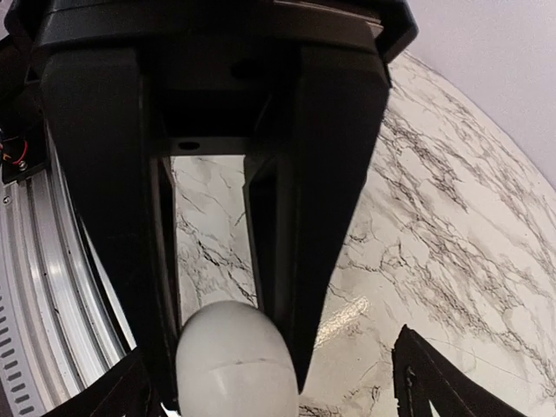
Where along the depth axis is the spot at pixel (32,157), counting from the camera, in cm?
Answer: 27.9 centimetres.
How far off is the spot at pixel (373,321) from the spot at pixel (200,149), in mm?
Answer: 226 millimetres.
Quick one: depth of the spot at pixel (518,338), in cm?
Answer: 24.8 centimetres.
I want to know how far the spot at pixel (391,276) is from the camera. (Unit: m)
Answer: 0.276 metres.
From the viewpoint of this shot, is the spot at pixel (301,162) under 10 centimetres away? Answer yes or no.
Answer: Yes.
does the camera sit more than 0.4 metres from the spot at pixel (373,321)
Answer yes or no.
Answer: No.
